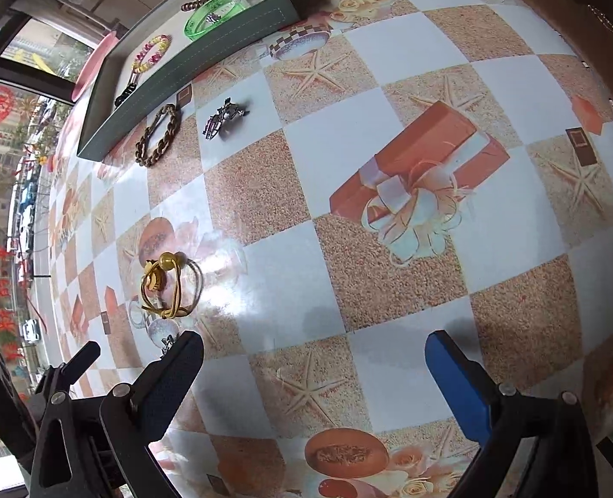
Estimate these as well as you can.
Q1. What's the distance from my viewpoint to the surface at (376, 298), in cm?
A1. 12.8 cm

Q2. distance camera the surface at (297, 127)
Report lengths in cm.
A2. 15.0 cm

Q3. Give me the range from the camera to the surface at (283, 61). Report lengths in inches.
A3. 6.2 in

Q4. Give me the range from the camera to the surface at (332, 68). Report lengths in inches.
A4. 5.7 in

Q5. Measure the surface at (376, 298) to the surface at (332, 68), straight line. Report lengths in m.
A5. 0.147 m

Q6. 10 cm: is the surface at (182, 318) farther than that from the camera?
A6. Yes

